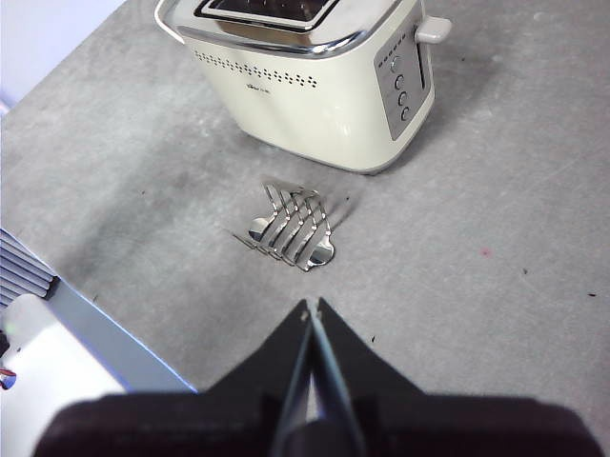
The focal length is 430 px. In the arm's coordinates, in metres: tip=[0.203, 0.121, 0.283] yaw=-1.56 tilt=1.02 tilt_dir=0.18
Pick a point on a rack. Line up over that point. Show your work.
Rack: at (291, 228)
Going straight down, the gripper lands: below the picture
Offset right in the picture ≈ -0.097 m
Offset up in the picture ≈ 0.238 m
Picture right, in the arm's axes = (cos(yaw), sin(yaw)) = (cos(-1.56), sin(-1.56)) = (0.011, -1.000)
Picture up, in the arm's axes = (-sin(yaw), cos(yaw)) = (1.000, 0.011)
Move = offset right × picture right + offset up × picture up = -0.097 × (0.011, -1.000) + 0.238 × (1.000, 0.011) = (0.237, 0.100) m
New position = tip + move = (0.203, 0.121) + (0.237, 0.100) = (0.440, 0.221) m
Length of the move = √(0.237² + 0.100²) = 0.257 m
Lined up before the move (within 0.02 m)? 0.257 ≥ 0.02, so no
